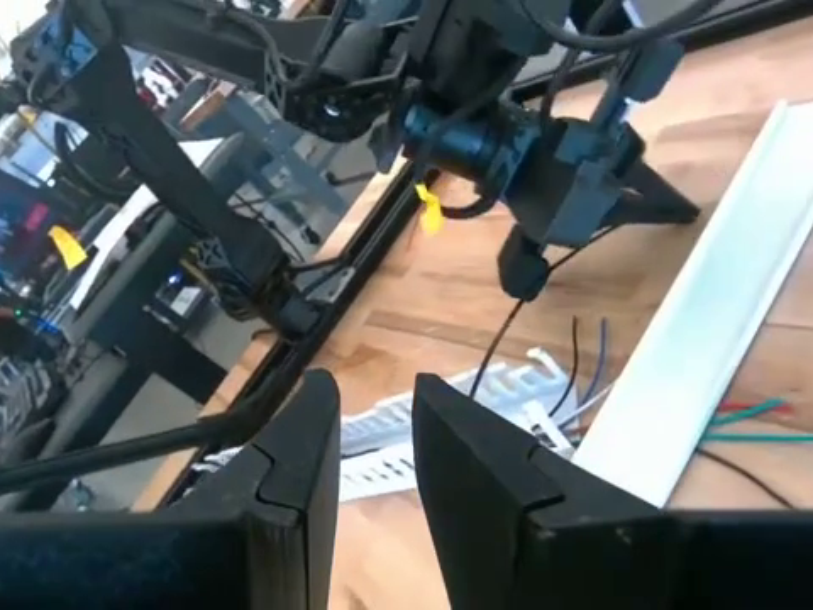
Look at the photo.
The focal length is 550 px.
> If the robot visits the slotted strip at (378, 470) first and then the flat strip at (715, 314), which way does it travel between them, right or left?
Right.
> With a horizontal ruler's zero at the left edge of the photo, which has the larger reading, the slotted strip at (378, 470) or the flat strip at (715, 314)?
The flat strip.
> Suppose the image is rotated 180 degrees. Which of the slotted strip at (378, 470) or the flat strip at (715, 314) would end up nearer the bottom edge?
The flat strip.
